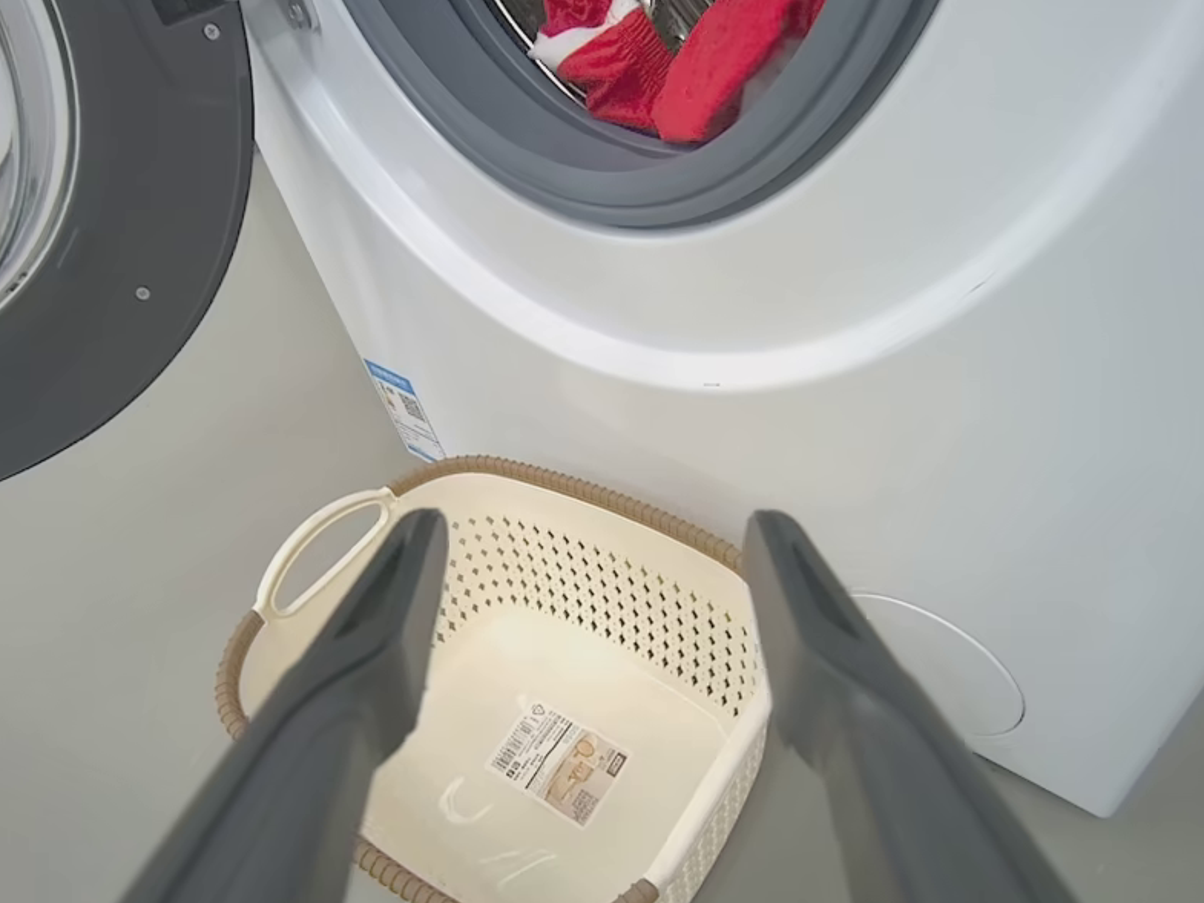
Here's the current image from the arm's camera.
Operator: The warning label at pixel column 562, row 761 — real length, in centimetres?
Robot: 7.3cm.
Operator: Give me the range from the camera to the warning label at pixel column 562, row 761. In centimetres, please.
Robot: 46.2cm.
